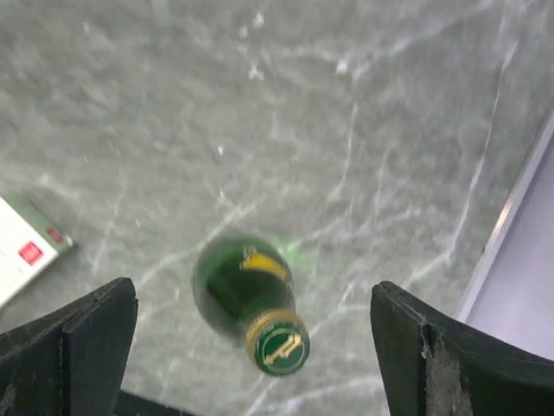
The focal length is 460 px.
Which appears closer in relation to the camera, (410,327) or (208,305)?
(410,327)

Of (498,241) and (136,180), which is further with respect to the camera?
(498,241)

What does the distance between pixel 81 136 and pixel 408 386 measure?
12.45 inches

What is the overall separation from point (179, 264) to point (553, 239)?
0.340 m

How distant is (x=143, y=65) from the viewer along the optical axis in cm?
35.5

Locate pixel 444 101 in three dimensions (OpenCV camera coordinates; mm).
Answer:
(148, -94, 410)

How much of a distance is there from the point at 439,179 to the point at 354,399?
21.3cm

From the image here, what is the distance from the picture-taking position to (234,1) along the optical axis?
0.367 meters

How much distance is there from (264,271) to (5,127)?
0.230 metres

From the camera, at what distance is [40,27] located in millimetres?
338

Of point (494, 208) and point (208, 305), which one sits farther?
point (494, 208)

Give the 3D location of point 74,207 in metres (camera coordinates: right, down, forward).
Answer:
(-0.156, 0.000, 0.350)

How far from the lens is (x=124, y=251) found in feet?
1.180

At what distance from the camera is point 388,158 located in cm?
40.2

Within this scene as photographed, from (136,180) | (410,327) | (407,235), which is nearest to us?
(410,327)

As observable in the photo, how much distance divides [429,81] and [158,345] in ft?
1.060

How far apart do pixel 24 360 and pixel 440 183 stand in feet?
1.279

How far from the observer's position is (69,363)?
9.1 centimetres

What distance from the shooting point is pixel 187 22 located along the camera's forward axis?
0.360 m

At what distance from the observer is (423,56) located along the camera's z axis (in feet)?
1.323

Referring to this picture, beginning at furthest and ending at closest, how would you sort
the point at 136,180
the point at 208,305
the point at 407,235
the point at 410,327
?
the point at 407,235 > the point at 136,180 > the point at 208,305 > the point at 410,327

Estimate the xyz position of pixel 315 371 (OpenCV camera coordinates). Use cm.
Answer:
(3.4, 14.5, 39.9)

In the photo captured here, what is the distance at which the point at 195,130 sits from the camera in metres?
0.366
